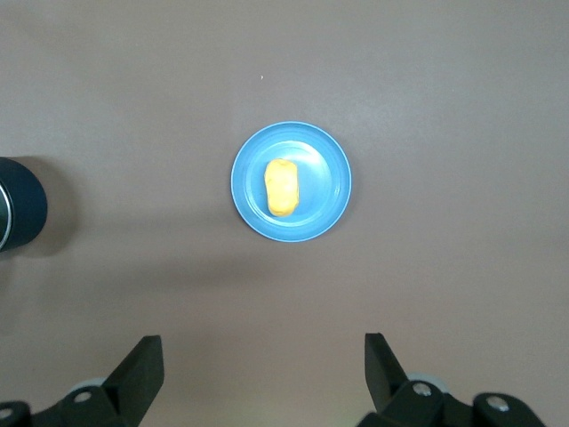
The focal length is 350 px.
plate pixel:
(324, 178)
